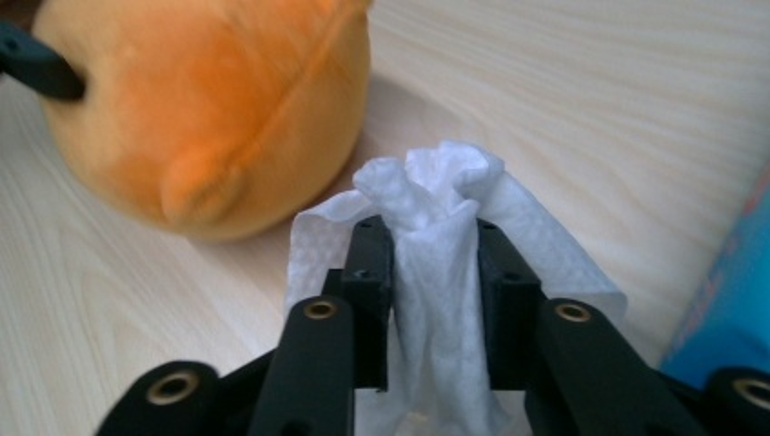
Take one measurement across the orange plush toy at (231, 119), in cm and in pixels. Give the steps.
True size ~ 11.6 cm
Opposite edges: (49, 119), (360, 119)
Size in pixels = 360 - 49 = 311 px
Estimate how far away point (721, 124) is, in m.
0.170
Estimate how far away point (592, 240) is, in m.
0.154
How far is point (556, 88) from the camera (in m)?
0.199
